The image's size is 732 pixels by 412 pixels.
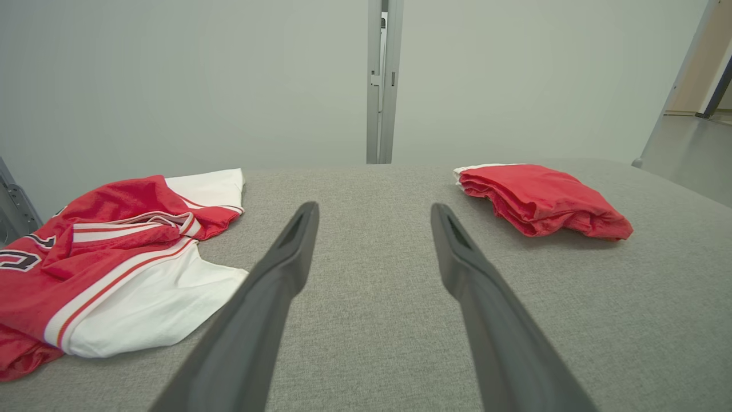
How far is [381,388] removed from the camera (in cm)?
19.3

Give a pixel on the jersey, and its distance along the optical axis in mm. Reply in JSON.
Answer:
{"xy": [114, 252], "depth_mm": 238}

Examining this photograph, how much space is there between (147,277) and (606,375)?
382mm

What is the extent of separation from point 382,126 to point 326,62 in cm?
22.4

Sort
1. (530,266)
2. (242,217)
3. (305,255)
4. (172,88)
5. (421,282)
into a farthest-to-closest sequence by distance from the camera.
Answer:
(172,88) → (242,217) → (530,266) → (421,282) → (305,255)

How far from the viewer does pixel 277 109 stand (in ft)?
2.446

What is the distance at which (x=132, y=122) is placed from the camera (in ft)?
2.314

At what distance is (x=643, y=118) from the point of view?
91.3cm

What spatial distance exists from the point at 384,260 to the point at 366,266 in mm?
21

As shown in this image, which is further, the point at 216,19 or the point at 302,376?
the point at 216,19

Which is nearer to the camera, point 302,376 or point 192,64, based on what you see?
point 302,376

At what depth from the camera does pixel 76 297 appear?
197mm

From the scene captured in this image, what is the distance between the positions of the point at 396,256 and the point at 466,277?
0.721ft

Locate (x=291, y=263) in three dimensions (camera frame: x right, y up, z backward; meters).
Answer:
(-0.021, -0.019, -0.079)

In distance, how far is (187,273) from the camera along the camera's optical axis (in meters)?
0.255

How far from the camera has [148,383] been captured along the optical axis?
18.7 centimetres

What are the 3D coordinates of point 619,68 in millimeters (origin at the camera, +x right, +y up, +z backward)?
(766, 389, -817)

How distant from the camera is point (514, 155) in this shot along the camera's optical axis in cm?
90.9
